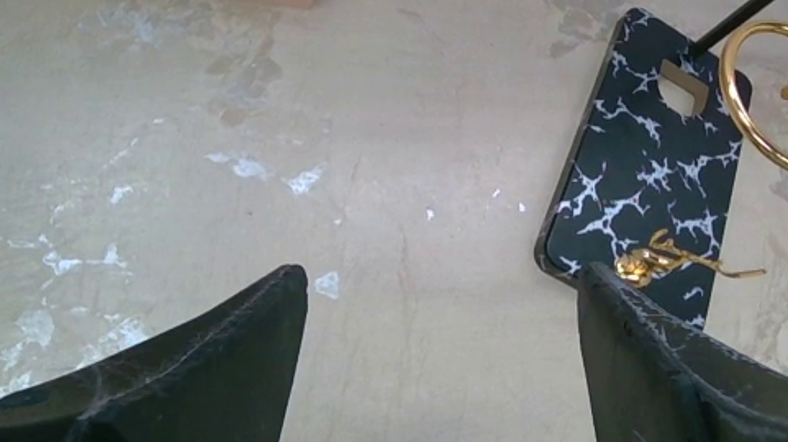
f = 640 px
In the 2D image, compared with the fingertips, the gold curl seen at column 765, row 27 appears higher.
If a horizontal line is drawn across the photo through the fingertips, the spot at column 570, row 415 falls below it.
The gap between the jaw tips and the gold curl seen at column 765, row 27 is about 140 millimetres.
